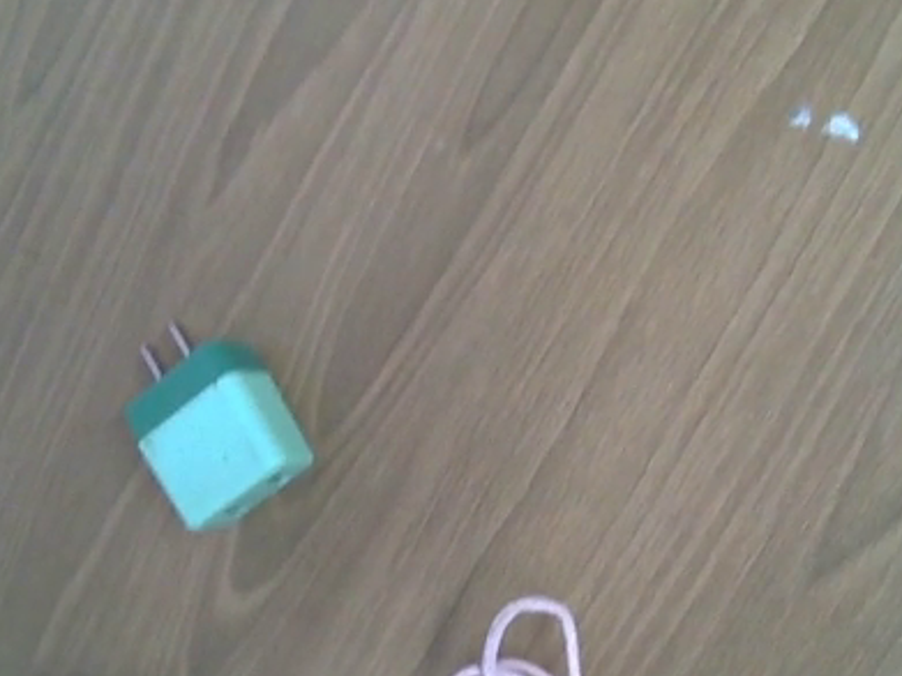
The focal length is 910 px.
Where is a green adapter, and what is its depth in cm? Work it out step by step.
Position in the image: (220, 441)
Endpoints: (144, 457), (274, 383)
Apparent size = √((274 - 144)² + (457 - 383)²) = 150 px
Physical size ≈ 4.5 cm
Distance from the camera = focal length · physical size / apparent size = 910 · 4.5 / 150 = 27.3 cm
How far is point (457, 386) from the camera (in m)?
0.268
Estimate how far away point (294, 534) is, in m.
0.286
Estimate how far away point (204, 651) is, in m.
0.297
